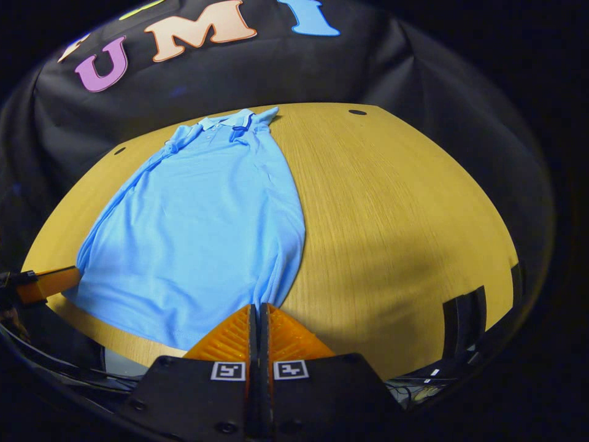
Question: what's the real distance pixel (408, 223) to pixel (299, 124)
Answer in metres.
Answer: They're about 0.349 metres apart.

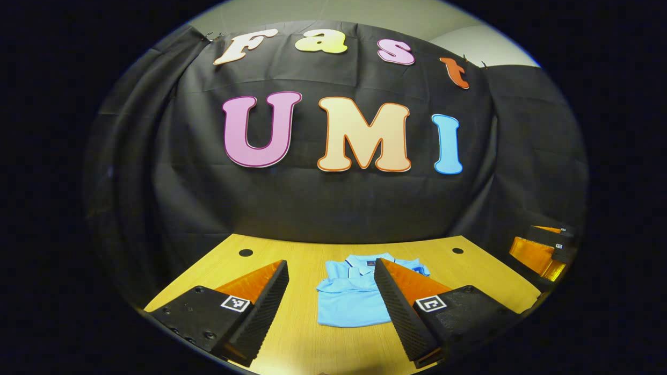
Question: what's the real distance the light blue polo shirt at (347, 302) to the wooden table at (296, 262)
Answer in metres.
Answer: They're about 0.227 metres apart.

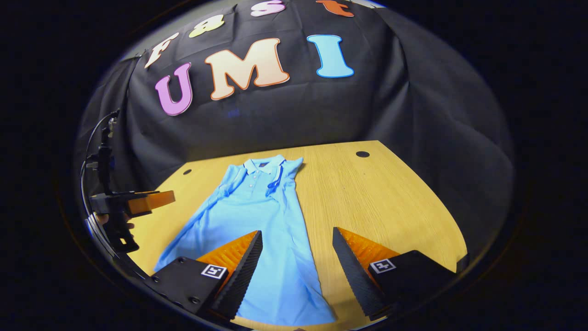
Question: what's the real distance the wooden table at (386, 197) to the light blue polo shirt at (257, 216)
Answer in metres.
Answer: They're about 0.339 metres apart.

